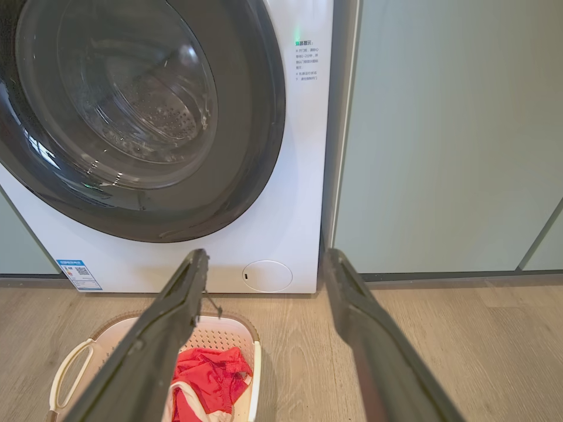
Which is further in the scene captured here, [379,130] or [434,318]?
[434,318]

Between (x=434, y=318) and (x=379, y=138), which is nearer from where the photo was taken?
(x=379, y=138)

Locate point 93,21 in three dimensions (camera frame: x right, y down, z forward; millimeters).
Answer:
(-249, -251, 356)

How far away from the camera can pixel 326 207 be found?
556 millimetres

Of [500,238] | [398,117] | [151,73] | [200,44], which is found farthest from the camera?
[500,238]

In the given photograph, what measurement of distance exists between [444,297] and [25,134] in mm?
913

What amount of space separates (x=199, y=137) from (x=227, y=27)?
6.98 inches

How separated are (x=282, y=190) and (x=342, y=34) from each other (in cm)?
24.9

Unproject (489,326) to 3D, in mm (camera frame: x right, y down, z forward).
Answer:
(455, 254, 649)

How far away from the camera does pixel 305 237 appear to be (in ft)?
1.90

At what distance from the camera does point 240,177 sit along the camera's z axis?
45.2 cm

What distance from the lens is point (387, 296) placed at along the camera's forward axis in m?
0.72

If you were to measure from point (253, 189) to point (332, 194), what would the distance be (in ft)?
0.52

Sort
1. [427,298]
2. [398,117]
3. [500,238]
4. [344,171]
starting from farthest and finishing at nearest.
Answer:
[427,298] → [500,238] → [344,171] → [398,117]

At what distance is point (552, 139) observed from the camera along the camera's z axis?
0.49m

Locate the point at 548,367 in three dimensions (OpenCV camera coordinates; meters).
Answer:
(0.522, 0.307, 0.570)

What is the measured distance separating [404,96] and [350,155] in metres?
0.12

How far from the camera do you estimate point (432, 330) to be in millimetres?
644

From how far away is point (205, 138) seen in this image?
459mm

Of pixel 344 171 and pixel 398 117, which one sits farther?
pixel 344 171

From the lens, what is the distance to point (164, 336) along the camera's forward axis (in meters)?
0.07

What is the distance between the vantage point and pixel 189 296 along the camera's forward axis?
8.7 cm

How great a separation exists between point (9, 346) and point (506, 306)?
1.17 m
